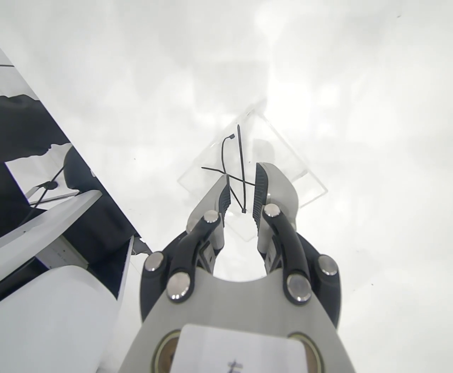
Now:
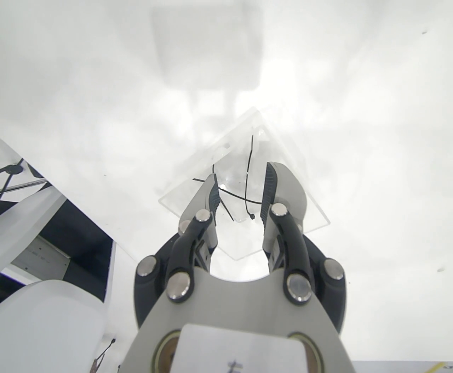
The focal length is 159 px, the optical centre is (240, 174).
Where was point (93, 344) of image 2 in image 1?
[103, 340]
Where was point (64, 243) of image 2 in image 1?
[85, 248]
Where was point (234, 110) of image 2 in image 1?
[241, 96]
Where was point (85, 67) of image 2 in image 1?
[130, 70]
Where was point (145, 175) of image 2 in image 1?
[166, 159]
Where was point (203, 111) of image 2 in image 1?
[217, 99]
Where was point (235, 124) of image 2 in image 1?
[242, 108]
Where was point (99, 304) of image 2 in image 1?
[113, 300]
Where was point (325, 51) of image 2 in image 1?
[312, 42]
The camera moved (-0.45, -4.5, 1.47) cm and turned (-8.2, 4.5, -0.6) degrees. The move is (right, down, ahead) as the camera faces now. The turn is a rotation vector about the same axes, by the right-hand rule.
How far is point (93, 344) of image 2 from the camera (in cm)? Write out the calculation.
Same point in image 1: (103, 340)
Lens distortion: small
Corrected for the turn = (103, 340) rotated by (8.2, -4.5, 0.6) degrees = (98, 306)
Parallax in y = 306 - 344 = -38 px
Pixels from centre = 306 - 174 = 132 px
Depth = (focal length * move down - pixels from centre * move ahead) / parallax = (159 * (-4.5) - 132 * 1.47) / (-38) = (-715.5 - 194.04) / (-38) = -909.54 / (-38) = 23.9 cm
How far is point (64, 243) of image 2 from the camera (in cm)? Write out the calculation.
Same point in image 1: (85, 248)
Lens distortion: small
Corrected for the turn = (85, 248) rotated by (8.2, -4.5, 0.6) degrees = (68, 225)
Parallax in y = 225 - 243 = -18 px
Pixels from centre = 225 - 174 = 51 px
Depth = (focal length * move down - pixels from centre * move ahead) / parallax = (159 * (-4.5) - 51 * 1.47) / (-18) = (-715.5 - 74.97) / (-18) = -790.47 / (-18) = 43.9 cm
